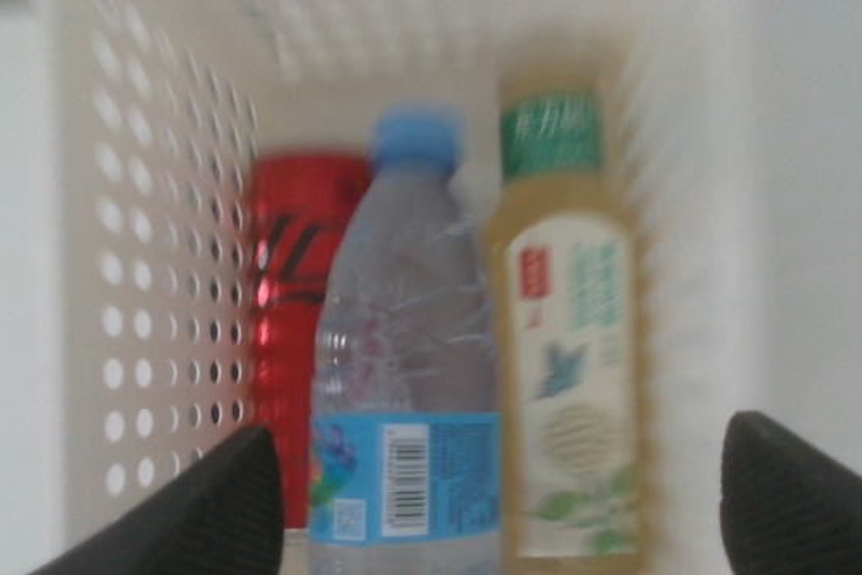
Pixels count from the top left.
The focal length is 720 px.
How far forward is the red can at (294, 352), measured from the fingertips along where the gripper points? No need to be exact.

160 mm

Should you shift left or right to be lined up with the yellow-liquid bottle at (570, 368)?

right

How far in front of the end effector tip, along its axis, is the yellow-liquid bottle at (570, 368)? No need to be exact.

116 mm

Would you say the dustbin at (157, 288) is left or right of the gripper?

left

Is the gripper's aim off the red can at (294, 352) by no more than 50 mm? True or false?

false

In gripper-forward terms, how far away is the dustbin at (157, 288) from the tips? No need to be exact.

135 mm

